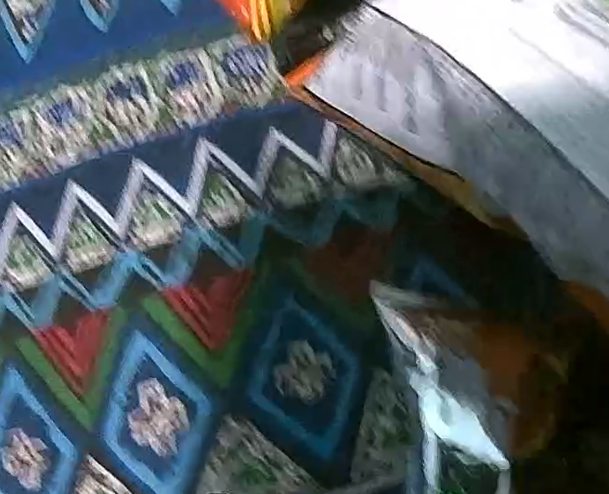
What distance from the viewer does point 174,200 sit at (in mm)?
140

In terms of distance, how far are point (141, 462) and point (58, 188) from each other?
2.90 inches

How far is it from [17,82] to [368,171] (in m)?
0.108

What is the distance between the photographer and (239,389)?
0.412 feet

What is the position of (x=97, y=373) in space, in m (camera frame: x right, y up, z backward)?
(-0.050, -0.028, -0.127)

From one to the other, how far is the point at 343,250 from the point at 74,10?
11.4 centimetres

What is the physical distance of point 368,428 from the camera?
122 mm

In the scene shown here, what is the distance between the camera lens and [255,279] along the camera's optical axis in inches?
5.26

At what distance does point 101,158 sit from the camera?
14.4 centimetres

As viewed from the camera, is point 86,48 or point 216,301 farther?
point 86,48

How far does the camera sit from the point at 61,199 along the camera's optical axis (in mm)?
141

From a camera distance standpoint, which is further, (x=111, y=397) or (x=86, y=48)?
(x=86, y=48)

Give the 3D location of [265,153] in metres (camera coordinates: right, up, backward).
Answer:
(-0.010, 0.024, -0.144)

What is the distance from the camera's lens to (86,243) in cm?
13.7

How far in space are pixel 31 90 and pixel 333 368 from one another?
0.119 m

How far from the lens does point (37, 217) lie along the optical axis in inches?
5.50

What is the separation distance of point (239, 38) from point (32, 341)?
0.098 m

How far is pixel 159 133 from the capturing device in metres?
0.146

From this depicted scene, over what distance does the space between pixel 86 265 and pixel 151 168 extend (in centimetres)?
2.9

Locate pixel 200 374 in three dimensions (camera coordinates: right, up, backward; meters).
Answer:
(-0.024, -0.028, -0.127)
